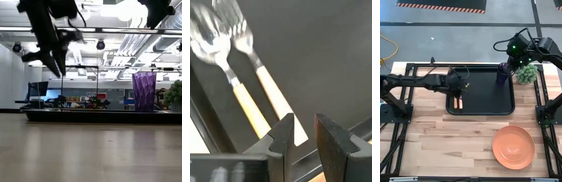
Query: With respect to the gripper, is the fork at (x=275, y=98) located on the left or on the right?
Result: Left
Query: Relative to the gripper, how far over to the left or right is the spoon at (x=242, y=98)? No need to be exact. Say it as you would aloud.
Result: Left seventy millimetres
